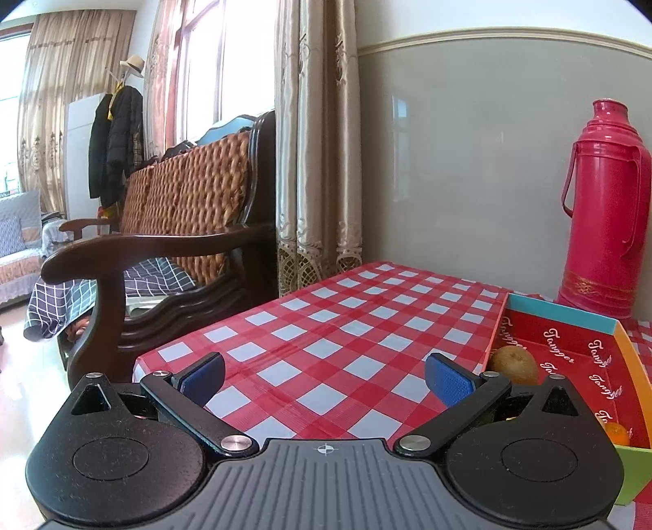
camera range to the spot at pixel (195,48): 130.2 centimetres
z offset the spot at pixel (227,62) from the spot at pixel (516,239): 59.1 centimetres
dist the spot at pixel (195,48) to the spot at pixel (170,99): 36.2 centimetres
the spot at pixel (170,99)/the spot at pixel (393,42) closer to camera: The spot at pixel (393,42)
distance between the spot at pixel (516,239) and the spot at pixel (227,62): 140.0 centimetres
point-to-point distance the spot at pixel (245,165)–the spot at pixel (441,320): 64.9 centimetres
